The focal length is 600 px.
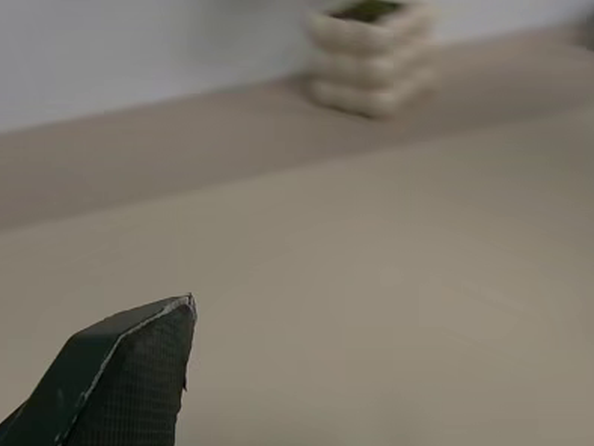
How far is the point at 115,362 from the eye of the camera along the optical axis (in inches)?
2.89

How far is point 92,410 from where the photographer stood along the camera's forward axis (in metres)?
0.07

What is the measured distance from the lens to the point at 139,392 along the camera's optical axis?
0.08 meters

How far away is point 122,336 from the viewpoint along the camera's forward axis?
77 mm

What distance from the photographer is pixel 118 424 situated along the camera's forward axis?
72mm

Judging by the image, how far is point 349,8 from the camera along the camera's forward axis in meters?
0.52

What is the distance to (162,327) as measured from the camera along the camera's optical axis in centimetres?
8.9

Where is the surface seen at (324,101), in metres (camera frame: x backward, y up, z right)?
(-0.536, 0.106, 0.025)

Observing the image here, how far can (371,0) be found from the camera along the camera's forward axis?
20.10 inches

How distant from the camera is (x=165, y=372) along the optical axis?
0.09 metres
